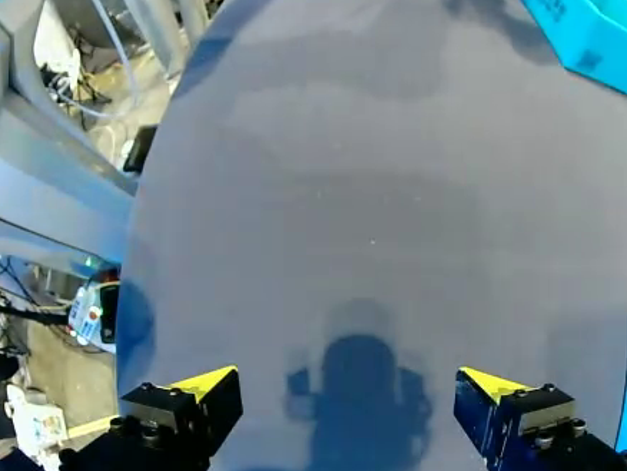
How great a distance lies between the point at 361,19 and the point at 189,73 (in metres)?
0.291

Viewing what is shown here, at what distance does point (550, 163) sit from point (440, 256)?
0.200 meters

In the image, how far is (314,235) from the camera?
300mm

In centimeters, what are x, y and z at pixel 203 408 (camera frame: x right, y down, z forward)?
(-3.7, 5.5, 8.2)

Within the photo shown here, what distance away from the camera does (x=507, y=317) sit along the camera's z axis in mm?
242

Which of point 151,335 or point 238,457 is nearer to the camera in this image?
point 238,457

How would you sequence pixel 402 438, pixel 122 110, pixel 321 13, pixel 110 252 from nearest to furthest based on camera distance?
1. pixel 402 438
2. pixel 321 13
3. pixel 110 252
4. pixel 122 110

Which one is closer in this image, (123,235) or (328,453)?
(328,453)

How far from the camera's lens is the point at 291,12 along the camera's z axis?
1.421 feet

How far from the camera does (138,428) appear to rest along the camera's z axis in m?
0.063

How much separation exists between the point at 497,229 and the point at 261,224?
24.7cm

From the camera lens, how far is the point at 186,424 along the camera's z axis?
0.230ft

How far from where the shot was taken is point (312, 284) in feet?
0.938

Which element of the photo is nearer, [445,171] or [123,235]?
[445,171]

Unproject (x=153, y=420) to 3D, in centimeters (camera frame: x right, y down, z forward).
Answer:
(-4.8, 5.1, 6.6)

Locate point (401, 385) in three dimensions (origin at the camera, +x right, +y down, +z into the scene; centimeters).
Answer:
(7.9, 13.8, 24.3)

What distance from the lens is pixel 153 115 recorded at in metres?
1.504

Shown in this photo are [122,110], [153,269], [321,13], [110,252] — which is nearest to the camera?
[153,269]

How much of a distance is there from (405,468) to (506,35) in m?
0.641

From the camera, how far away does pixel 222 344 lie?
11.19 inches

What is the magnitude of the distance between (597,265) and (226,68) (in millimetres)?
575

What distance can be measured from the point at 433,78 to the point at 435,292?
0.916 feet

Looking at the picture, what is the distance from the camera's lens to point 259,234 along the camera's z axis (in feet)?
1.020
